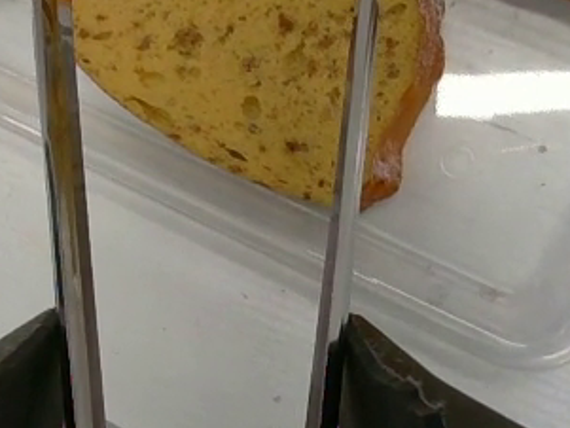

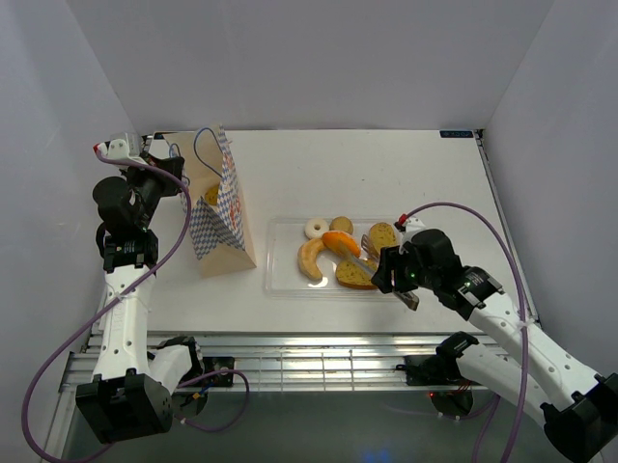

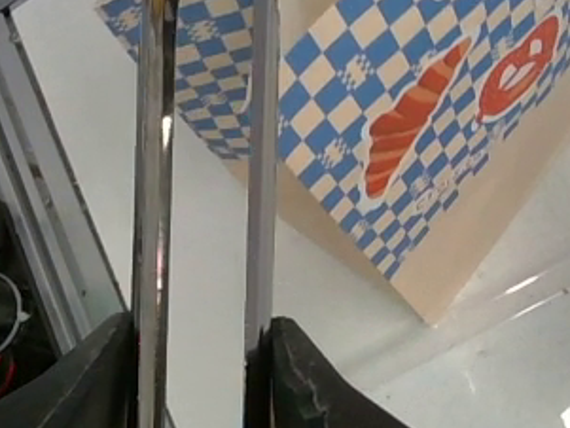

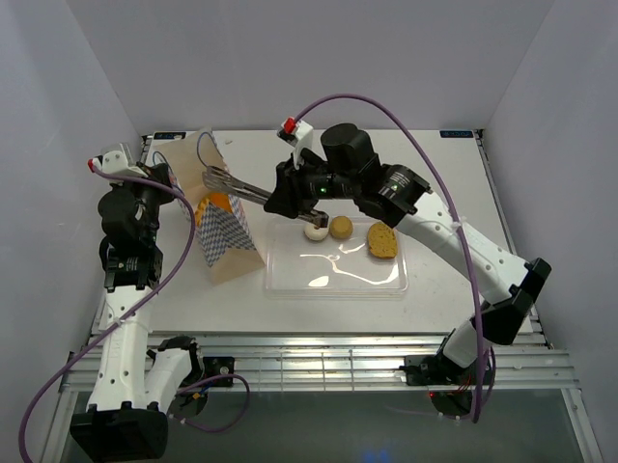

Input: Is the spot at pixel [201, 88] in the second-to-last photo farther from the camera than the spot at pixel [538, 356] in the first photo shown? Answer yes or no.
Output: yes
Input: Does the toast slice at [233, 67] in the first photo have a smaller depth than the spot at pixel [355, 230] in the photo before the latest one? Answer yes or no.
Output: yes
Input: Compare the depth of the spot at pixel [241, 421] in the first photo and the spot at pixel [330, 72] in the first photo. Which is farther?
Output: spot at pixel [241, 421] in the first photo
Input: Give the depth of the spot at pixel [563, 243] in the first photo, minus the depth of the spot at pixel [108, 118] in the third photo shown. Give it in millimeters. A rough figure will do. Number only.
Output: -359
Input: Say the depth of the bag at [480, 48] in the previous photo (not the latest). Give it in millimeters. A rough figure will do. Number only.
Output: 304
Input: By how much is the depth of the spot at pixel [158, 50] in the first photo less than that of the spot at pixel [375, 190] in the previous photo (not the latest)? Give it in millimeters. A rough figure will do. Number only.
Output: 88
